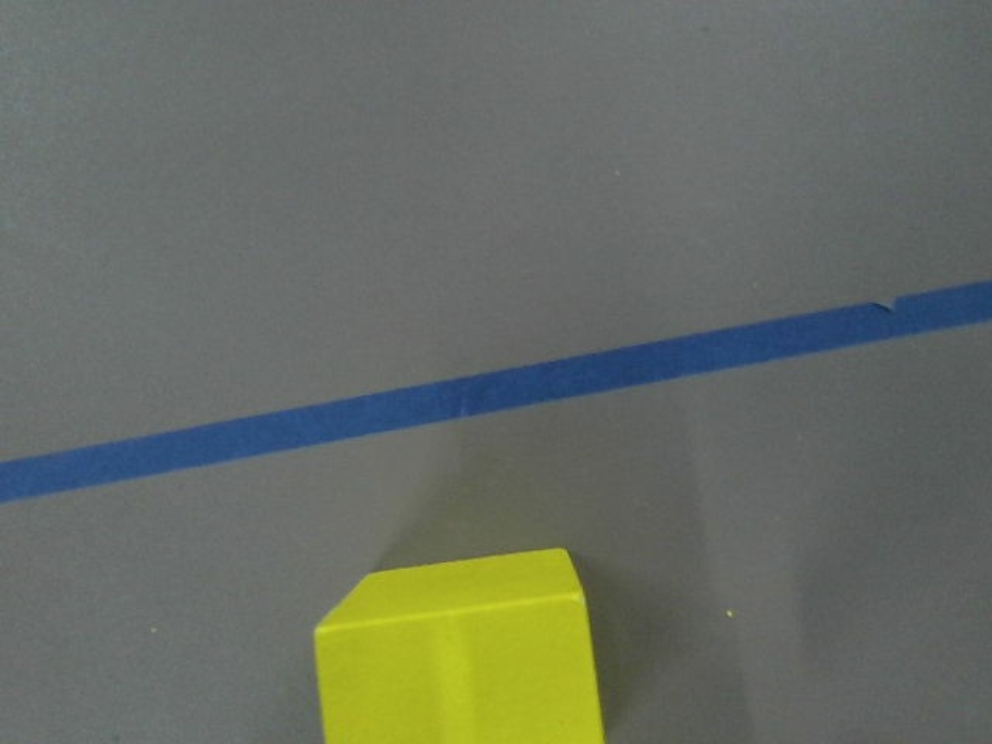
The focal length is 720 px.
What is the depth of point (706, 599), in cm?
17.8
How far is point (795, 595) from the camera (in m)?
0.177
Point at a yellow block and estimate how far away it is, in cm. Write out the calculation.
Location: (462, 651)
Opposite edges: (319, 678), (589, 644)
Size in the image = √((589 − 319)² + (678 − 644)²) = 272 px
Actual size ≈ 5.0 cm
Depth = focal length × actual size ÷ size in the image = 720 × 5.0 ÷ 272 = 13.2 cm
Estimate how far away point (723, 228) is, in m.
0.183
